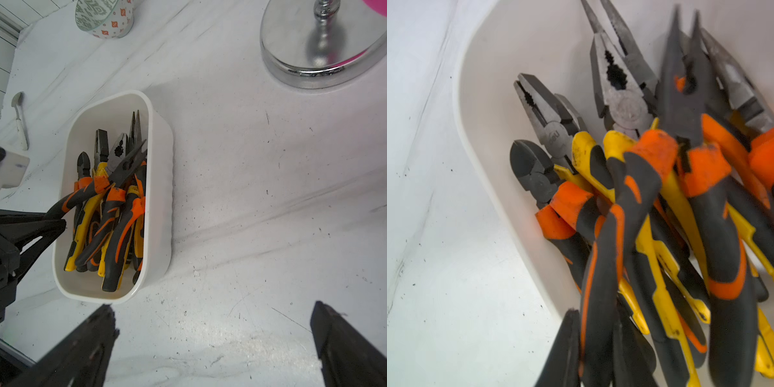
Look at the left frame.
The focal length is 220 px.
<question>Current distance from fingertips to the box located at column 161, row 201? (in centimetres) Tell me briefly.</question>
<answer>approx 18.7 cm</answer>
